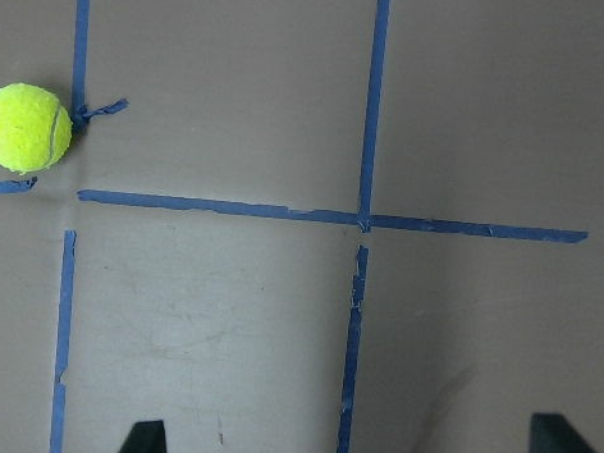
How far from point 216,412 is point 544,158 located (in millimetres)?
344

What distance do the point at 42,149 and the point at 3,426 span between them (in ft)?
0.80

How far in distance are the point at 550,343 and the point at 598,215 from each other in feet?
0.37

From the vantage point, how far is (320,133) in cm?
48.1

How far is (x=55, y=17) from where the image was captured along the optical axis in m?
0.47

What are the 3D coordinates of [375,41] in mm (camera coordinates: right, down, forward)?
(59, -149, 475)

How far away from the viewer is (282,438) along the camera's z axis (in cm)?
50.2

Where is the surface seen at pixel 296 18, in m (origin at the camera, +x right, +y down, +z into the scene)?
(-0.005, -0.167, 0.473)

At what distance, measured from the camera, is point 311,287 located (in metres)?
0.49

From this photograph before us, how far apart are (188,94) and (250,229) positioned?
0.12m

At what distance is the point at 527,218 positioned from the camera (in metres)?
0.49

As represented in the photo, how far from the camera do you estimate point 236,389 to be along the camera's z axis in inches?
19.62

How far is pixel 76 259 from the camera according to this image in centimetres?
48.9

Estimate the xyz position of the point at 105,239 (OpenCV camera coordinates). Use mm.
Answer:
(-162, 11, 487)

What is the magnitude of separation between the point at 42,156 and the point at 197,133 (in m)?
0.12

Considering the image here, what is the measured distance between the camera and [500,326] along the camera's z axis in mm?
495

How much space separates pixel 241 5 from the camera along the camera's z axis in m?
0.47

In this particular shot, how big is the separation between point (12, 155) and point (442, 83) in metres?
0.33
